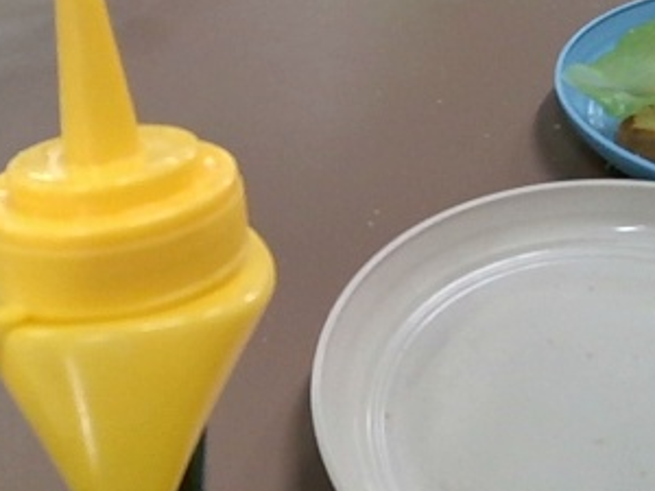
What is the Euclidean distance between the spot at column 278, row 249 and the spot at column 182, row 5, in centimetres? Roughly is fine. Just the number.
31
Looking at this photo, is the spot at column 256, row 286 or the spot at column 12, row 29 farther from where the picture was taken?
spot at column 12, row 29
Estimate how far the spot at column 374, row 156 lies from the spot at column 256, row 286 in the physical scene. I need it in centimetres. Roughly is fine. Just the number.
33
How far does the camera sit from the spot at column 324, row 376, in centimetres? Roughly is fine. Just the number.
30
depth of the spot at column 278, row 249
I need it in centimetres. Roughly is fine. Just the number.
39
